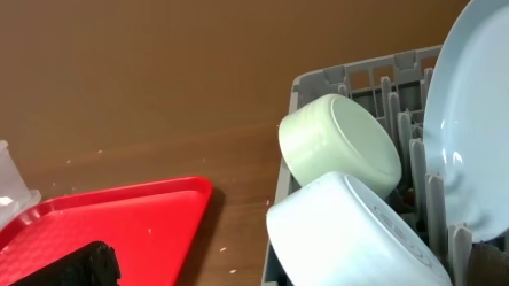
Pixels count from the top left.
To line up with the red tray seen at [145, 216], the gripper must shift left.
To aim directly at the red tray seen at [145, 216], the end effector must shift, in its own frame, down.
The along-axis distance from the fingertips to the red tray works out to 304 mm.
